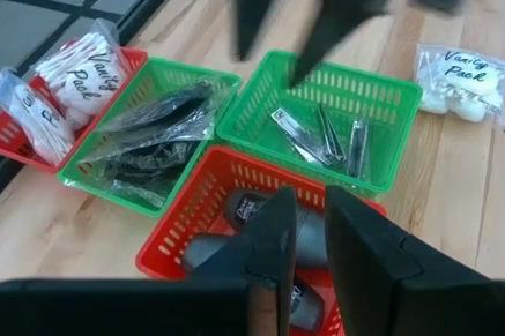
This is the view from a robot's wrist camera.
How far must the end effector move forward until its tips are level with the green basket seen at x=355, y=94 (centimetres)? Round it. ~26 cm
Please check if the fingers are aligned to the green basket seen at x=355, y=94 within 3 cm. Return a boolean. false
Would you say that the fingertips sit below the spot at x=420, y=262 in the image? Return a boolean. false
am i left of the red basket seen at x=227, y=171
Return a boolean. false
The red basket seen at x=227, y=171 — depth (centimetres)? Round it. ~33 cm
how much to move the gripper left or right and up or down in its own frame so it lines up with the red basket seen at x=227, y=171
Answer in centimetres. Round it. left: 6 cm, then down: 9 cm
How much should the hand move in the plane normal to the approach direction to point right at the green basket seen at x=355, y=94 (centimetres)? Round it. right: 6 cm, then down: 3 cm
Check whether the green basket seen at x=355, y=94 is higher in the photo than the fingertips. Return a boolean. true
